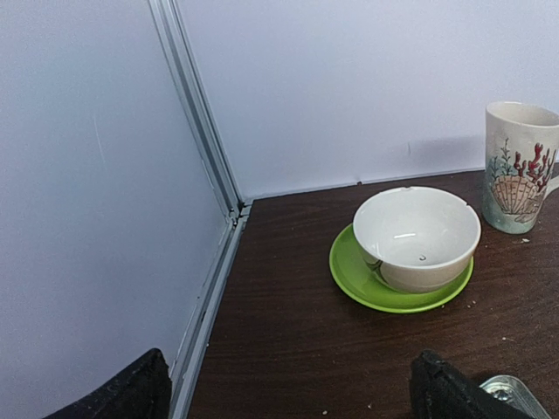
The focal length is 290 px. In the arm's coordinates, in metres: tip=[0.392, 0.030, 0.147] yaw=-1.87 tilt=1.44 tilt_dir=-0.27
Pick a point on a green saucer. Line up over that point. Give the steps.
Green saucer: at (358, 281)
Spot straight below the gripper: below the image
Offset right in the image ≈ 0.042 m
Offset up in the image ≈ 0.154 m
Image right, in the arm's axes = (cos(yaw), sin(yaw)) = (cos(-1.87), sin(-1.87)) = (-0.295, -0.956)
Image up, in the arm's axes = (-sin(yaw), cos(yaw)) = (0.956, -0.295)
Move = offset right × image right + offset up × image up = 0.042 × (-0.295, -0.956) + 0.154 × (0.956, -0.295) = (0.135, -0.086) m
Target = tip + move = (0.392, 0.030) + (0.135, -0.086) = (0.527, -0.056) m
Distance to move = √(0.135² + (-0.086)²) = 0.160 m
Lined up to begin with (within 0.02 m)? 0.160 ≥ 0.02, so no
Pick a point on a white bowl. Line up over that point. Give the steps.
White bowl: at (417, 233)
Spot straight below the gripper: below the image
Offset right in the image ≈ 0.116 m
Offset up in the image ≈ 0.187 m
Image right, in the arm's axes = (cos(yaw), sin(yaw)) = (cos(-1.87), sin(-1.87)) = (-0.295, -0.956)
Image up, in the arm's axes = (-sin(yaw), cos(yaw)) = (0.956, -0.295)
Move = offset right × image right + offset up × image up = 0.116 × (-0.295, -0.956) + 0.187 × (0.956, -0.295) = (0.145, -0.166) m
Target = tip + move = (0.392, 0.030) + (0.145, -0.166) = (0.537, -0.136) m
Distance to move = √(0.145² + (-0.166)²) = 0.220 m
Lined up to begin with (within 0.02 m)? 0.220 ≥ 0.02, so no
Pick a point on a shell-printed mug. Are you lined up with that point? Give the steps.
Shell-printed mug: at (521, 130)
Spot straight below the gripper: below the image
Offset right in the image ≈ 0.228 m
Offset up in the image ≈ 0.176 m
Image right, in the arm's axes = (cos(yaw), sin(yaw)) = (cos(-1.87), sin(-1.87)) = (-0.295, -0.956)
Image up, in the arm's axes = (-sin(yaw), cos(yaw)) = (0.956, -0.295)
Move = offset right × image right + offset up × image up = 0.228 × (-0.295, -0.956) + 0.176 × (0.956, -0.295) = (0.101, -0.270) m
Target = tip + move = (0.392, 0.030) + (0.101, -0.270) = (0.493, -0.240) m
Distance to move = √(0.101² + (-0.270)²) = 0.288 m
Lined up (within 0.02 m)? 0.288 ≥ 0.02, so no
